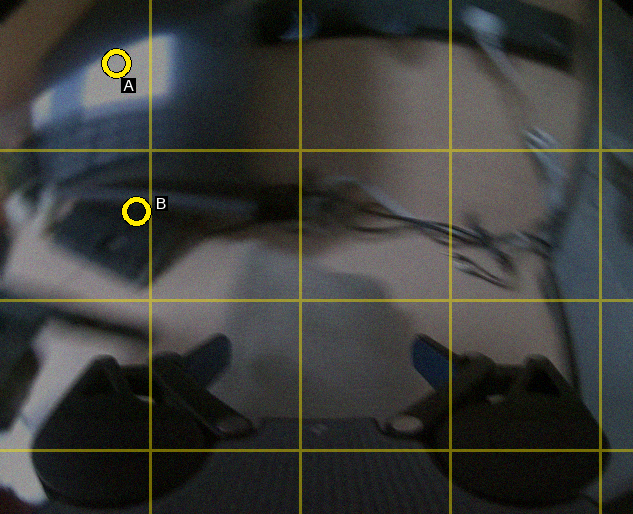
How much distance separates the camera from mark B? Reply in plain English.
15.6 inches.
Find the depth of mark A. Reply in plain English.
That's 10.7 inches.
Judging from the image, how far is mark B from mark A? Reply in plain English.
Straight line: 9.5 inches.
